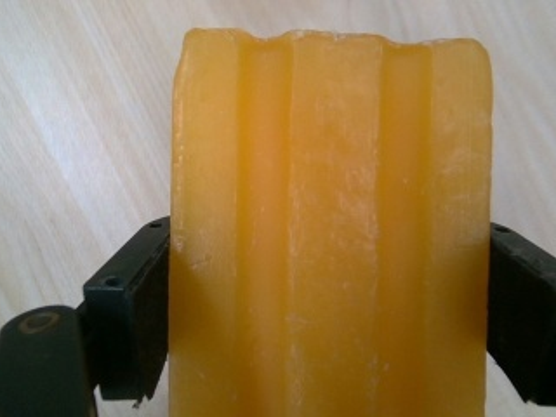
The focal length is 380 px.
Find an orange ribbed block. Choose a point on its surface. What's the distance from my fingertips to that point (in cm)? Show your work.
Where the fingertips would meet: pixel (314, 230), depth ≈ 11.2 cm
Orange ribbed block: pixel (332, 226), depth ≈ 7.5 cm
Forward = object depth - fingertip depth = 7.5 - 11.2 = -3.7 cm
Right of the fingertips ≈ 0.1 cm
Down from the fingertips ≈ -0.3 cm
Total distance = sqrt(forward^2 + right^2 + down^2) = sqrt((-3.7)^2 + 0.1^2 + (-0.3)^2) = 3.7 cm
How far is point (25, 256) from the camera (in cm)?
14.7
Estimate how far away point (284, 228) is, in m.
0.075
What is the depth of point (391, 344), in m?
0.076
